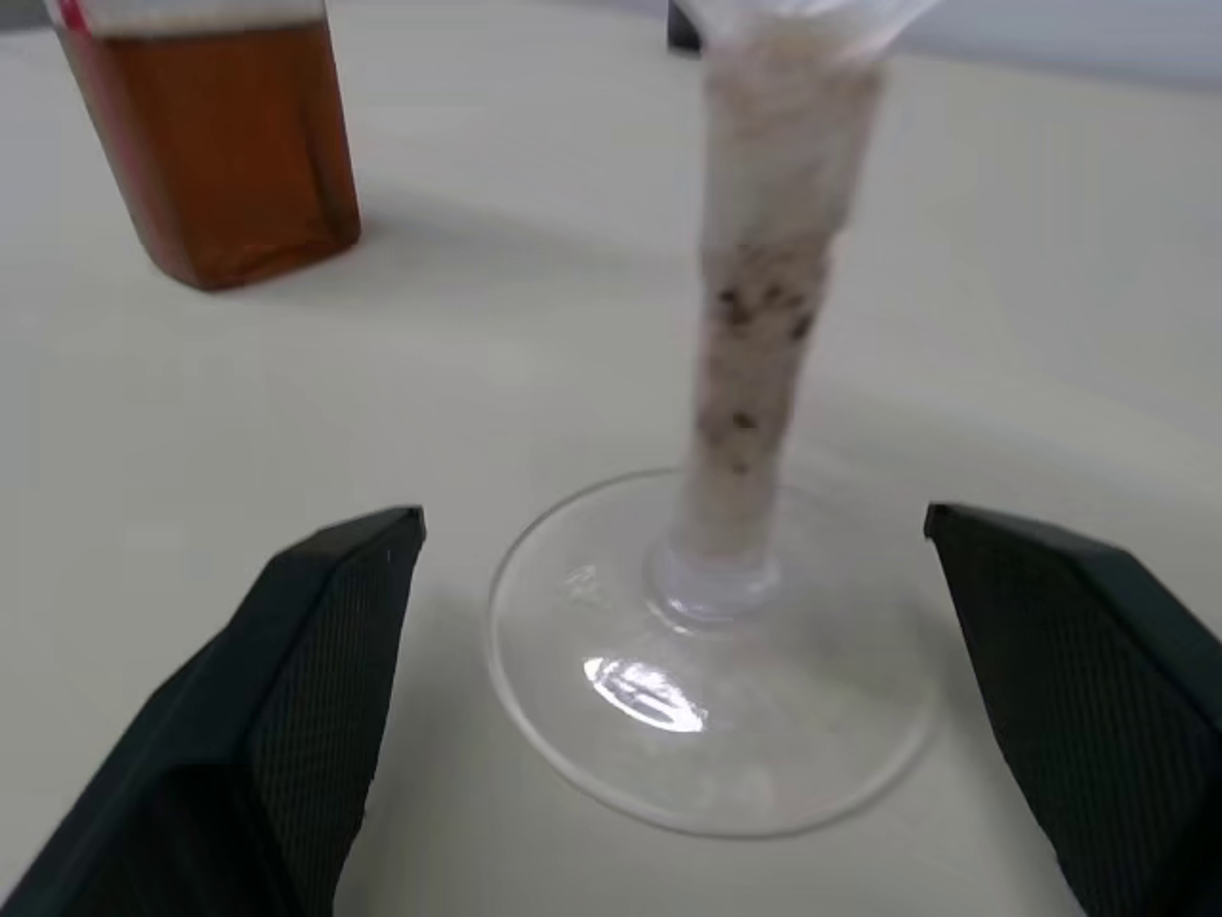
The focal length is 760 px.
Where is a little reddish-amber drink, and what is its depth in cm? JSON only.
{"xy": [220, 144], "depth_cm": 19.0}
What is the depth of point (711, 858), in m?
0.09
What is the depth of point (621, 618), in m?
0.12
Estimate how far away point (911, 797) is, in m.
0.10
